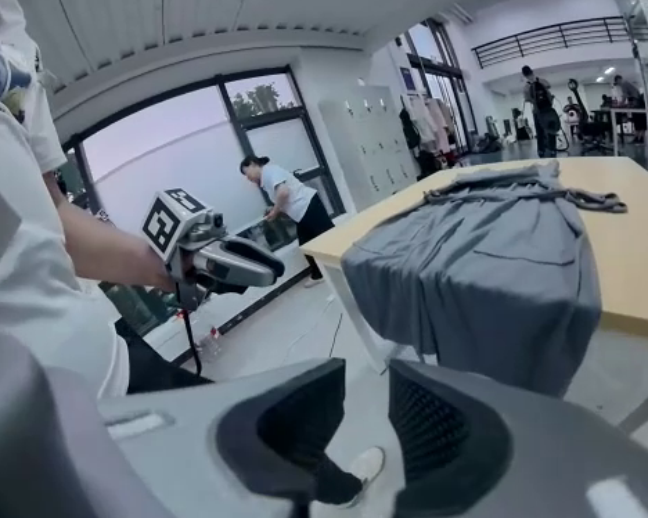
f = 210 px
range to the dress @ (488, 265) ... 24 cm
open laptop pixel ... No open laptop in view
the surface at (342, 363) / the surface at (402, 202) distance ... 75 cm
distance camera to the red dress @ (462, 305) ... Not in the image
